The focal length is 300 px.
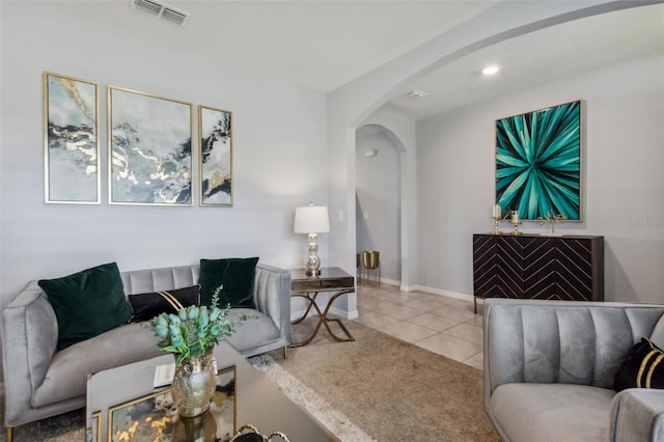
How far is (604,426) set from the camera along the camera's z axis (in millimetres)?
1058

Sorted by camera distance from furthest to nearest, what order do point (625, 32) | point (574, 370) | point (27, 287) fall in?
point (625, 32)
point (27, 287)
point (574, 370)

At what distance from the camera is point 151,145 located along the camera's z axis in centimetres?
269

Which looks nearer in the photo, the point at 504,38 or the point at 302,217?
the point at 504,38

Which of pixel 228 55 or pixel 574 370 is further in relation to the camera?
pixel 228 55

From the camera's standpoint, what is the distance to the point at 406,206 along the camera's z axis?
5.02 meters

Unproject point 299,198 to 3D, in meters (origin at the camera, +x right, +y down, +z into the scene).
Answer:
(-0.40, -0.27, 3.68)

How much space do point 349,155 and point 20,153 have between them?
9.45 ft

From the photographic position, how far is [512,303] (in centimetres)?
153

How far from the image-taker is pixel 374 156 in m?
5.71

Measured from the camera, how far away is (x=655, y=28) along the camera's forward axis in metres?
2.52

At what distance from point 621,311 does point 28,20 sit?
413cm

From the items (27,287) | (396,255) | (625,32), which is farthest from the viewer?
(396,255)

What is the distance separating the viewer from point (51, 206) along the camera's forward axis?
2.26 metres

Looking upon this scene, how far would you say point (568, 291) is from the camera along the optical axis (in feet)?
10.0

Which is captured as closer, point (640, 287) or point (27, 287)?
point (27, 287)

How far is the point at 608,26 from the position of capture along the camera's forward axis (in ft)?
8.13

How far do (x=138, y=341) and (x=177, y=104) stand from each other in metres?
2.08

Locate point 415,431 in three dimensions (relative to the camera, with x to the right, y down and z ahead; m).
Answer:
(0.47, 1.19, 1.71)

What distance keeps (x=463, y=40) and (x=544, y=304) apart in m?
2.07

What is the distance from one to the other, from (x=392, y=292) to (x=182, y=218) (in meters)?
3.41

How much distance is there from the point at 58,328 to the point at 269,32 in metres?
2.66

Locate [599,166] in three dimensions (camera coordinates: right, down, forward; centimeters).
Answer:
(285, -58, 323)
